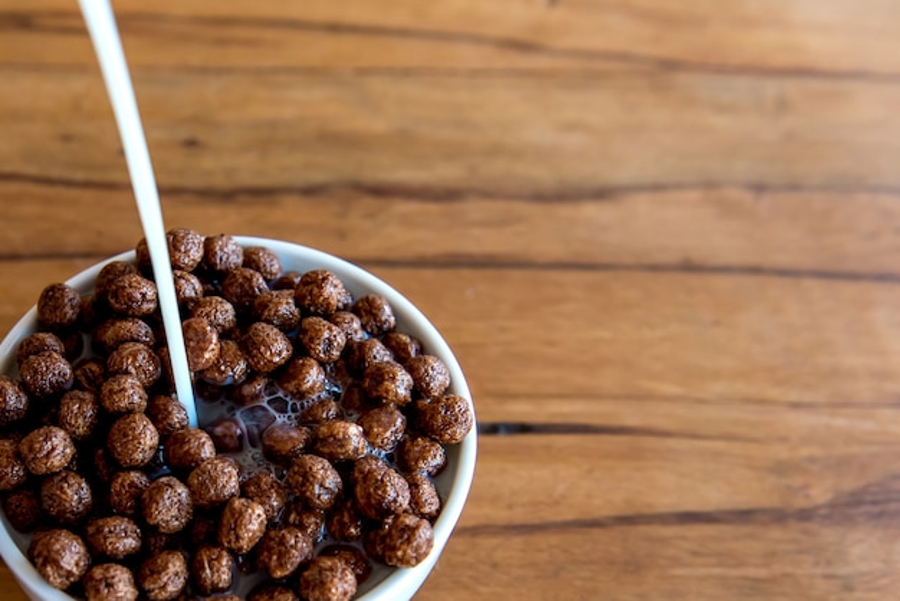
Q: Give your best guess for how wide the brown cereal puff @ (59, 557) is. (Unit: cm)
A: Around 1.2 cm across.
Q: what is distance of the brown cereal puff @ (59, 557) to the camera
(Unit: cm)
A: Roughly 33.6 cm from the viewpoint.
